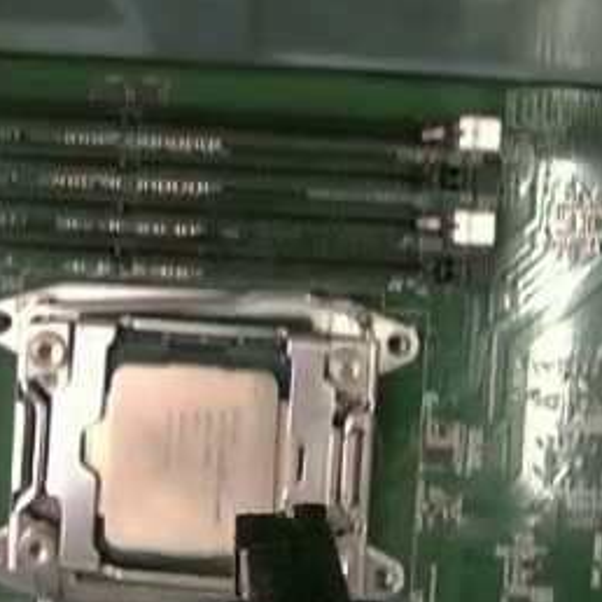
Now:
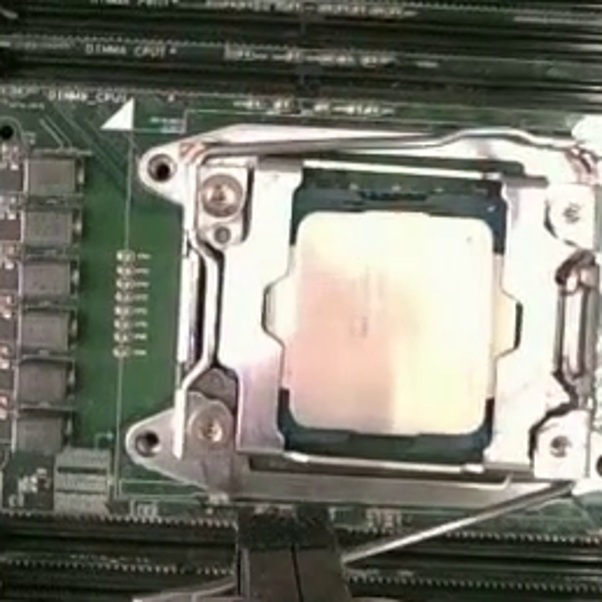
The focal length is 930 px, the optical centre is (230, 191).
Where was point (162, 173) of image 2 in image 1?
[2, 325]
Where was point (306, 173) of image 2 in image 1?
[121, 329]
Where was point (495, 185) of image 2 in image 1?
[283, 341]
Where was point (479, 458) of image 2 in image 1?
hidden
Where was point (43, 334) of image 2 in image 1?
out of view
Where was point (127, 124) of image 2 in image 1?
out of view
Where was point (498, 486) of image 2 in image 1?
hidden
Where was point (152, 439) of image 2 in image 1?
out of view
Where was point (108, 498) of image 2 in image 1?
out of view
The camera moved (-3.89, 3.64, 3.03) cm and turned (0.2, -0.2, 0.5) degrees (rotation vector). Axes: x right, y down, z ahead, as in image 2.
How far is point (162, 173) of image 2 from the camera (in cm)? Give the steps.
In image 1: (2, 325)
Lens distortion: small
With the camera's turn undone = (2, 325) rotated by (-0.2, 0.2, -0.5) degrees = (7, 330)
Shift in y = 330 - 173 = 157 px
Pixels from centre = 330 - 191 = 139 px
Depth = (focal length * move down - pixels from centre * move ahead) / shift = (930 * 3.64 - 139 * 3.03) / 157 = (3385.2 - 421.17) / 157 = 2964.03 / 157 = 18.9 cm
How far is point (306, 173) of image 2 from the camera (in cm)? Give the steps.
In image 1: (121, 329)
Lens distortion: small
With the camera's turn undone = (121, 329) rotated by (-0.2, 0.2, -0.5) degrees = (125, 333)
Shift in x = 125 - 306 = -181 px
Pixels from centre = 125 - 230 = -105 px
Depth = (focal length * move right - pixels from centre * move ahead) / shift = (930 * (-3.89) - (-105) * 3.03) / (-181) = (-3617.7 - (-318.15)) / (-181) = -3299.55 / (-181) = 18.2 cm
